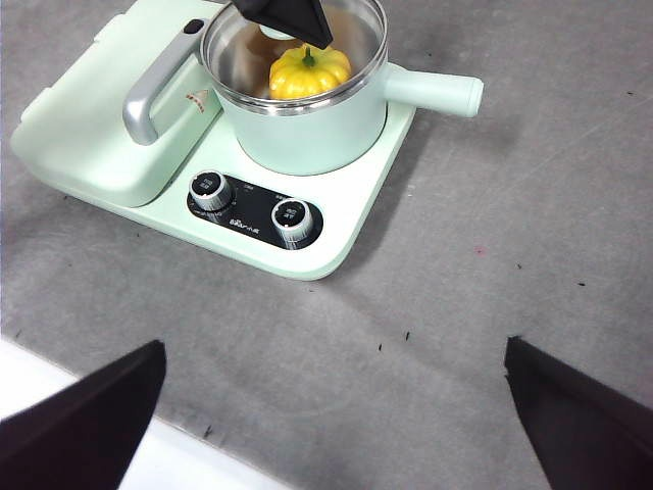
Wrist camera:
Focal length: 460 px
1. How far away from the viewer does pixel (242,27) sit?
42.5 cm
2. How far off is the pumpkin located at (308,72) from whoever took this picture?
42.0 cm
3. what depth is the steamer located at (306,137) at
38.5 cm
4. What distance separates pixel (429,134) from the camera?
50.6 cm
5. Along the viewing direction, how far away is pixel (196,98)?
44.9 cm
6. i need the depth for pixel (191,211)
42.2 cm
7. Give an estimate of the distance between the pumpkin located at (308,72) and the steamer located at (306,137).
7.5 cm
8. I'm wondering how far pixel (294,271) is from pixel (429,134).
23.1 cm
